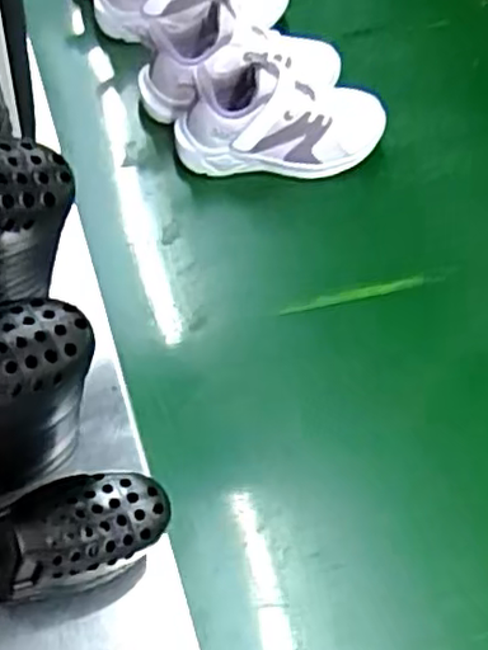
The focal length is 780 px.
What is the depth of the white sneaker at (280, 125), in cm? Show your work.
Opposite edges: (176, 121), (386, 127)
Real size across the view ~ 20.7 cm
Size in the image = sqrt((386 - 176)**2 + (127 - 121)**2) = 210 px
Distance from the camera = focal length * real size / size in the image = 780 * 20.7 / 210 = 76.9 cm
